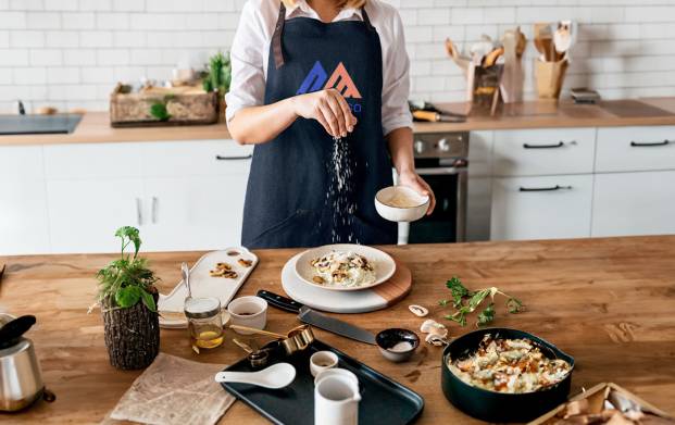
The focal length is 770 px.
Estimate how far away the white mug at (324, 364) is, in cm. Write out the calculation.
Edge pixels: (309, 363), (338, 363)
Physical size parallel to the image plane ≈ 6.6 cm
Size in pixels = 338 − 309 = 29 px
Distance from the camera = focal length × physical size / size in pixels = 770 × 6.6 / 29 = 175.2 cm
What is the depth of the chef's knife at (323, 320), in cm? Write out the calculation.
Edge pixels: (256, 295), (376, 343)
Physical size parallel to the image plane ≈ 32.8 cm
Size in pixels = √((376 − 256)² + (343 − 295)²) = 129 px
Distance from the camera = focal length × physical size / size in pixels = 770 × 32.8 / 129 = 195.8 cm
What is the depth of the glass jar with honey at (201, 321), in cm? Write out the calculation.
Edge pixels: (198, 297), (198, 352)
Physical size parallel to the image plane ≈ 13.3 cm
Size in pixels = 352 − 297 = 55 px
Distance from the camera = focal length × physical size / size in pixels = 770 × 13.3 / 55 = 186.2 cm
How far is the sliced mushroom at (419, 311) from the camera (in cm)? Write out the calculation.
Edge pixels: (408, 306), (428, 314)
Physical size parallel to the image plane ≈ 5.7 cm
Size in pixels = √((428 − 408)² + (314 − 306)²) = 22 px
Distance from the camera = focal length × physical size / size in pixels = 770 × 5.7 / 22 = 199.5 cm
